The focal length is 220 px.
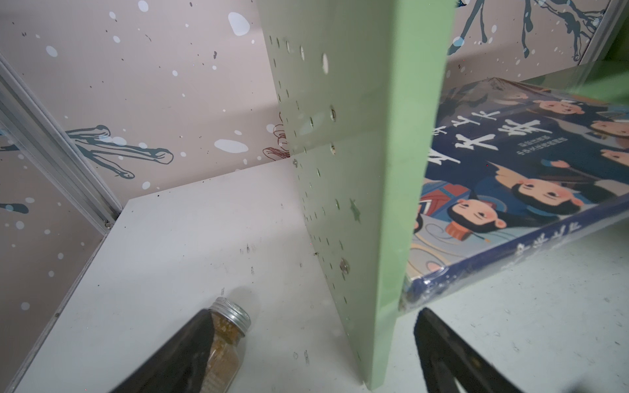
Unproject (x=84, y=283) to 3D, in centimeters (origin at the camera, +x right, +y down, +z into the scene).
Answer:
(-31.8, 11.3, 30.7)

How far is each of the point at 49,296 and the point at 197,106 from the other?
35.7cm

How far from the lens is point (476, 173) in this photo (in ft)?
0.446

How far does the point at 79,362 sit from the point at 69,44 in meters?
0.400

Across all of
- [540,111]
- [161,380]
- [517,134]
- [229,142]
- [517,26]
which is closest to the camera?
[161,380]

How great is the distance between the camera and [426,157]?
56 mm

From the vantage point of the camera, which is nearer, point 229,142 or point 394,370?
point 394,370

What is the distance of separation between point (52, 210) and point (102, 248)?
111mm

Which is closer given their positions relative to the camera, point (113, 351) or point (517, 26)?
point (113, 351)

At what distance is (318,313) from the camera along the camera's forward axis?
23.9cm

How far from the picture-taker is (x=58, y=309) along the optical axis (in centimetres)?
33.7

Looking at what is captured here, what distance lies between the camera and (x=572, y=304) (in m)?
0.216

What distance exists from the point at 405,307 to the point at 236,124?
0.440 m

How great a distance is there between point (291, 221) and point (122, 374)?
0.772ft

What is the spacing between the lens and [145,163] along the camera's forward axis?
0.437 meters

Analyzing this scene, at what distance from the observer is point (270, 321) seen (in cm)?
23.9

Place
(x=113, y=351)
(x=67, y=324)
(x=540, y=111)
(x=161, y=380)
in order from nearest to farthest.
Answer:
(x=161, y=380) < (x=540, y=111) < (x=113, y=351) < (x=67, y=324)

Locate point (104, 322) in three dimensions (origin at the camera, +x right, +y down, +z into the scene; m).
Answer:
(-0.247, 0.138, 0.262)

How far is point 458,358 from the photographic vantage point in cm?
6.9

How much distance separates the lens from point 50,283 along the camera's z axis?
33.7 centimetres

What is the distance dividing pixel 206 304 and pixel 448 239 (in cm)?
26.6

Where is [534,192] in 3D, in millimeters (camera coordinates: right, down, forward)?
(117, -2, 119)

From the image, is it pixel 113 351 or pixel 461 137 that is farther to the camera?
pixel 113 351
